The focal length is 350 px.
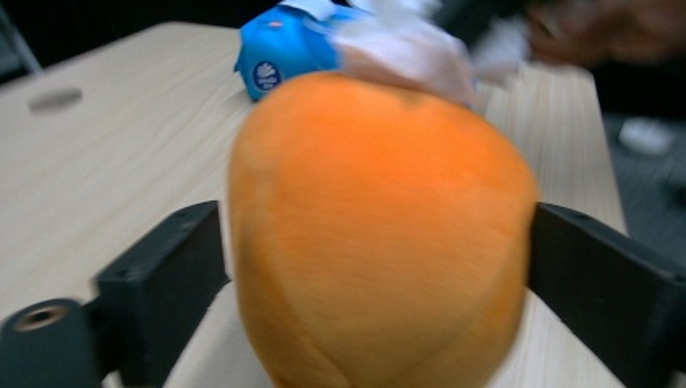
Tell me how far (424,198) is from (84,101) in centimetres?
41.0

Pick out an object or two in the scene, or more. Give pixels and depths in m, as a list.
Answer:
- plush fruit [379, 235]: 0.084 m

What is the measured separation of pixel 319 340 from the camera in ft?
0.267

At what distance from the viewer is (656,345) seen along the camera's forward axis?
6.1 cm

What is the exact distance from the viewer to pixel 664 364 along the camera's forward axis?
61 millimetres

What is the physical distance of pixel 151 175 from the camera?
0.267 metres

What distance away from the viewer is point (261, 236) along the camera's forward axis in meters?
0.083

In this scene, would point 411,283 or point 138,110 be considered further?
point 138,110

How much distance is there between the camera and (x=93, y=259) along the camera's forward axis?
0.210m

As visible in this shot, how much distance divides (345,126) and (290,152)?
0.017 meters

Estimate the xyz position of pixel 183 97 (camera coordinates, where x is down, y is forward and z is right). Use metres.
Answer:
(-0.099, 0.358, -0.163)

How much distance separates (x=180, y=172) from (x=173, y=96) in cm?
13.6

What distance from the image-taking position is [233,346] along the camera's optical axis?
0.554 feet

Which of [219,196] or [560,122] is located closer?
[219,196]

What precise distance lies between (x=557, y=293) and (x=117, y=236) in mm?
240

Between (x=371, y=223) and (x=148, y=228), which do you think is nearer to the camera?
(x=371, y=223)

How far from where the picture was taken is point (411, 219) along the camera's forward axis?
0.280 feet

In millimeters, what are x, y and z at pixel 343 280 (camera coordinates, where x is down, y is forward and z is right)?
(20, 82, 0)
